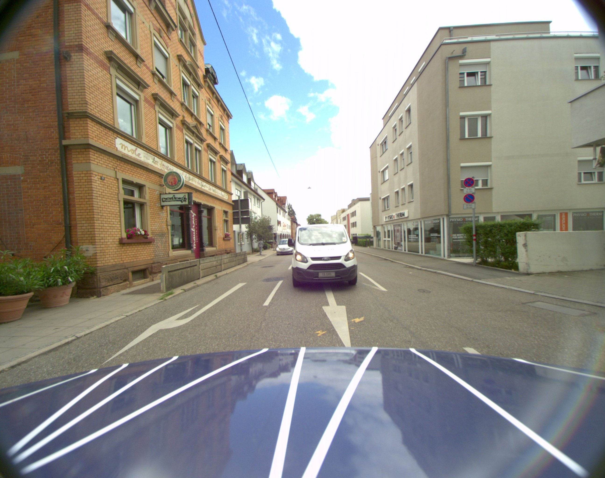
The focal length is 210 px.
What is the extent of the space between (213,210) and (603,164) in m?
17.5

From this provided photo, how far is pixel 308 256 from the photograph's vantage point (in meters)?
5.93

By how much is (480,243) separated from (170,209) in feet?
43.9

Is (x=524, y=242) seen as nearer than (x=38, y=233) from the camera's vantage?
No

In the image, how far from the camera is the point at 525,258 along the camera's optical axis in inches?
273

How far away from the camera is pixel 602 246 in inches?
270

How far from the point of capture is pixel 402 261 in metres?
12.9

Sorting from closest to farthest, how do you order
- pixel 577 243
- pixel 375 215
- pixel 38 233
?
pixel 38 233, pixel 577 243, pixel 375 215

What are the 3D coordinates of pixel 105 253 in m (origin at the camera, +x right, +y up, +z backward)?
(-5.95, -0.36, -6.37)

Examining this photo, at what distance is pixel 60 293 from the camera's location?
5.25 meters

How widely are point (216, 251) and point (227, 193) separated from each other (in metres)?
4.74

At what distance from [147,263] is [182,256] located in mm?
2195

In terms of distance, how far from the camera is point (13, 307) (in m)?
4.37

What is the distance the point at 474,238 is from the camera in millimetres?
8859

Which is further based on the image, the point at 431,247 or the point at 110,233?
the point at 431,247

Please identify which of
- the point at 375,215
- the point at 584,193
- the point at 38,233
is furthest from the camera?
the point at 375,215

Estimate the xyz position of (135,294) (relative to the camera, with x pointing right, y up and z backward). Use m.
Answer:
(-5.44, -1.72, -6.88)

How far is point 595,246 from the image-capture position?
6852 millimetres

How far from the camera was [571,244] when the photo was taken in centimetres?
685

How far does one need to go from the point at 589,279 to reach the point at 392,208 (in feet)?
43.8

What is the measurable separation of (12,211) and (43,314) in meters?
3.35

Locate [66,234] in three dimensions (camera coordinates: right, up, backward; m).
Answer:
(-6.66, 0.18, -5.97)

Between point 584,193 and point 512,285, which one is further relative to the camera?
point 584,193
